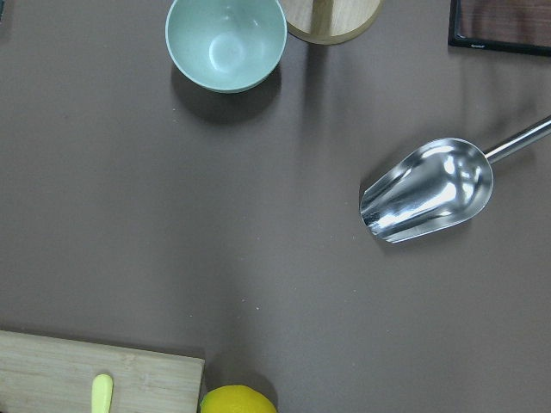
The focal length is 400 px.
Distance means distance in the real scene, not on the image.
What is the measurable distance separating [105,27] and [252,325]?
40.9 centimetres

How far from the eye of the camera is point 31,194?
48.0 centimetres

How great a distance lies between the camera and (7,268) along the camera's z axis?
1.556 feet

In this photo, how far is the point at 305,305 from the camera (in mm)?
475

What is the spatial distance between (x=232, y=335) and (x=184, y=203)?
0.168m

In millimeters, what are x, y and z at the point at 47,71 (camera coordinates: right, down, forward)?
(-283, -165, 491)

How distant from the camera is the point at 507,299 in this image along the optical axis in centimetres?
47.8

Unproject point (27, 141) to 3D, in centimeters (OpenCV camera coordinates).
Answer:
(-30.3, -7.8, 48.5)

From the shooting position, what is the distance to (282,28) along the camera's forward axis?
447 millimetres

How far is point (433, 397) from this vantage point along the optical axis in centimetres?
46.9

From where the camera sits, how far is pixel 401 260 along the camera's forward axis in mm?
480

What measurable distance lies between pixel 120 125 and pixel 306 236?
0.865 feet

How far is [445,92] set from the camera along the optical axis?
1.625 feet

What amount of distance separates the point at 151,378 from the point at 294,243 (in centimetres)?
22.4

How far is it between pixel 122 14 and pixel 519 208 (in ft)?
1.794

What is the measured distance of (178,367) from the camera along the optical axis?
0.454 meters

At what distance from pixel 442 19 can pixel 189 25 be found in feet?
1.033

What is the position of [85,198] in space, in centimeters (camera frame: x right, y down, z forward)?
(-23.1, -0.8, 48.1)
